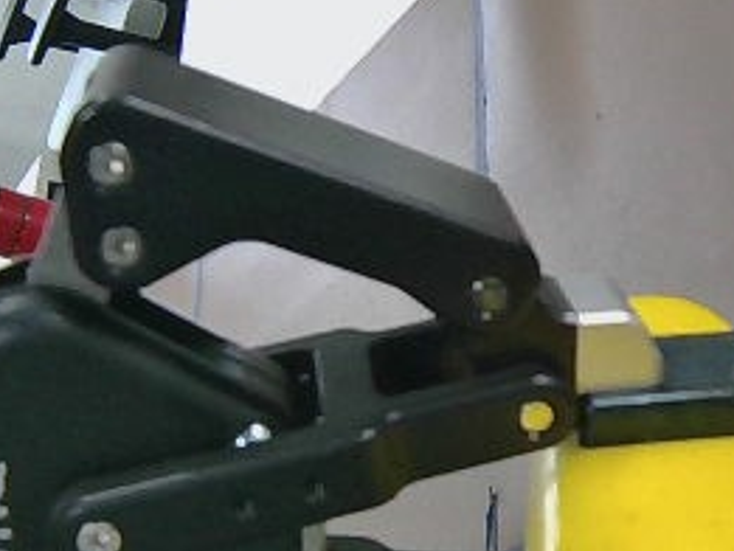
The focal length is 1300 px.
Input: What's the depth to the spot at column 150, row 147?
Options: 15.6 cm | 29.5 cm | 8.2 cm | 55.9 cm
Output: 15.6 cm
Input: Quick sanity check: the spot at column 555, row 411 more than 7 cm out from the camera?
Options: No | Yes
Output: Yes
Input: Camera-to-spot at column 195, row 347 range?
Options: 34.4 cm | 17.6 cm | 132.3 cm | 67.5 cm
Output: 17.6 cm
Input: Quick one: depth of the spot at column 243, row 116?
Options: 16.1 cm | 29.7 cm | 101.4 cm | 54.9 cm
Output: 16.1 cm
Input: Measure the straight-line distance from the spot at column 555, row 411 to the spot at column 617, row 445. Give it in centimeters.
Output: 1.0 cm
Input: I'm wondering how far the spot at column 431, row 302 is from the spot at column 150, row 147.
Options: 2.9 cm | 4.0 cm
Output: 4.0 cm
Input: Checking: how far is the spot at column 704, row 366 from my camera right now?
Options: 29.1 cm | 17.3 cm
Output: 17.3 cm
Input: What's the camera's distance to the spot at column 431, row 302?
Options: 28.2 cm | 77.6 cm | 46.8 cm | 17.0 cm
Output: 17.0 cm
